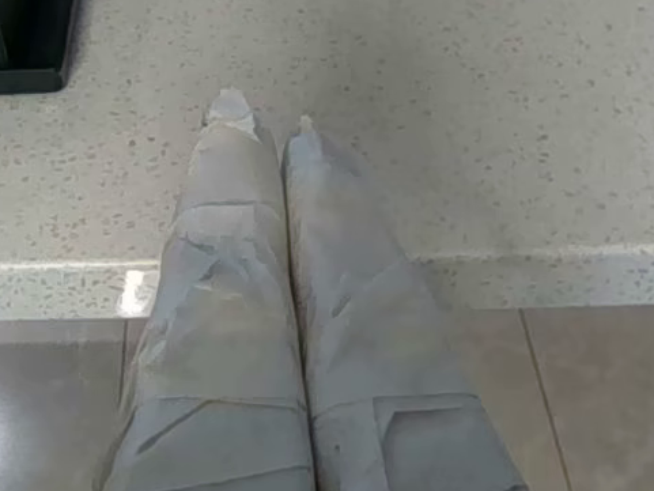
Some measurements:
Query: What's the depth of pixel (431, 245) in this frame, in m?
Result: 0.339
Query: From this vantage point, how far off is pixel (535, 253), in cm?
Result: 33.9
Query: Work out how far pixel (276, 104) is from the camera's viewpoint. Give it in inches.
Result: 14.9
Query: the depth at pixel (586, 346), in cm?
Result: 141.3
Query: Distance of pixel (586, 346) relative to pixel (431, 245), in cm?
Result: 114.0
